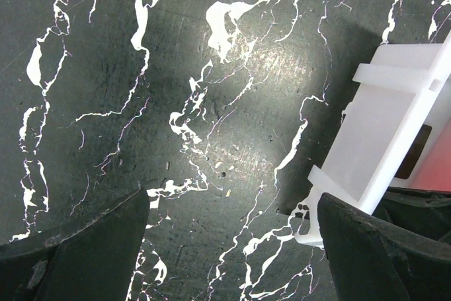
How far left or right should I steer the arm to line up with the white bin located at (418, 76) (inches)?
4.3 inches right.

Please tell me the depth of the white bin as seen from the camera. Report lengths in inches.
6.5 inches.

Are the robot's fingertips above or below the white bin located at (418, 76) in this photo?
Below.

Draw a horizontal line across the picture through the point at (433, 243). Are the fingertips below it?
No.

